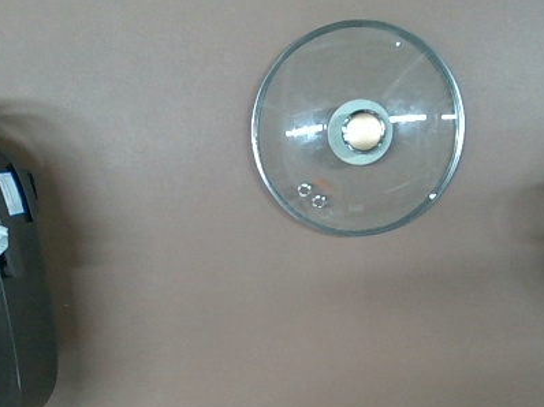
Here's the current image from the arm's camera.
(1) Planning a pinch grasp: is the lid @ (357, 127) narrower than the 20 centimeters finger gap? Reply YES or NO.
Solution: NO
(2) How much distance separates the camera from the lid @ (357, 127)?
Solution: I'd estimate 57.1 centimeters.
